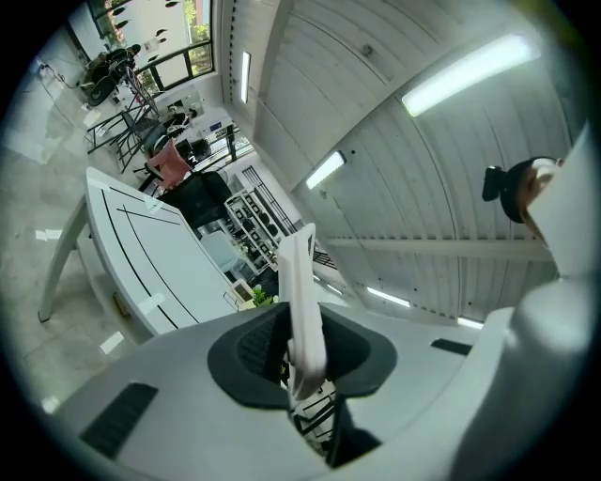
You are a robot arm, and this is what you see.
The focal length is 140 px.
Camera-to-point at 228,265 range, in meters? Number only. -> 2.12
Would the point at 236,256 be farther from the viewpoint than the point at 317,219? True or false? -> False.
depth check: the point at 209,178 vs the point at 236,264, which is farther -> point at 236,264
